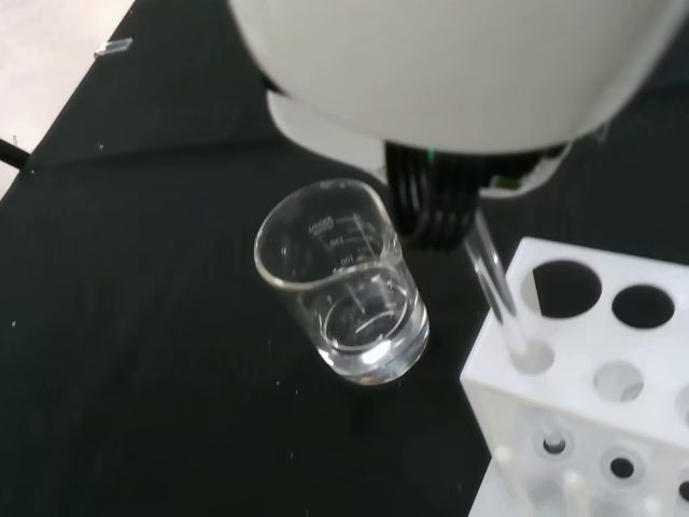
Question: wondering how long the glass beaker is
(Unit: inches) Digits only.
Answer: 4.5

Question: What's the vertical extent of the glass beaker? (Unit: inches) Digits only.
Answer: 3.8

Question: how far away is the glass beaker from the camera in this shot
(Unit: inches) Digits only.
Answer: 14.4

